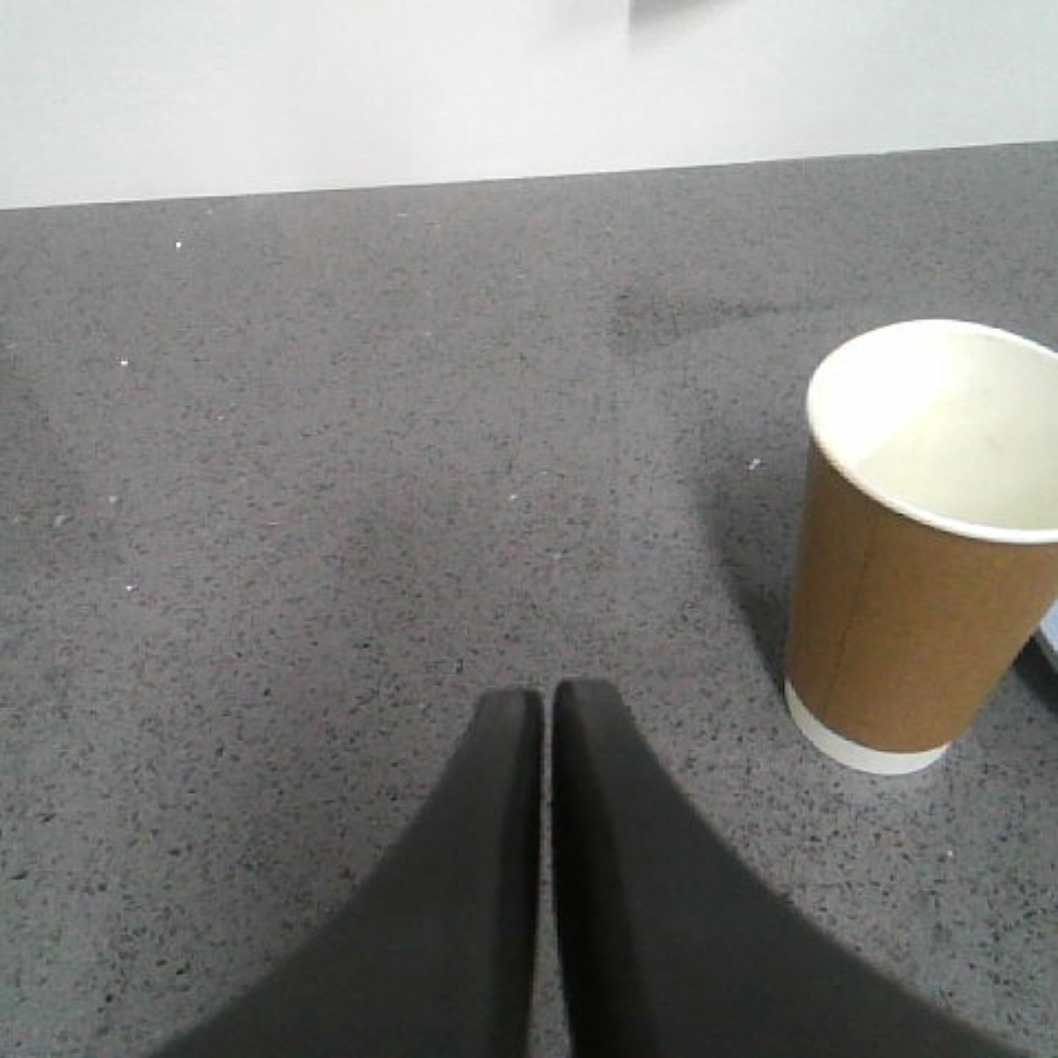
What's the camera's distance to the cup at (973, 461)?
A) 0.171 m
B) 0.087 m
C) 0.665 m
D) 0.337 m
D) 0.337 m
Looking at the cup at (973, 461), how wide is it?
A) 0.151 m
B) 0.078 m
B) 0.078 m
Need the cup at (973, 461)'s length.
A) 0.076 m
B) 0.242 m
C) 0.136 m
D) 0.043 m
C) 0.136 m
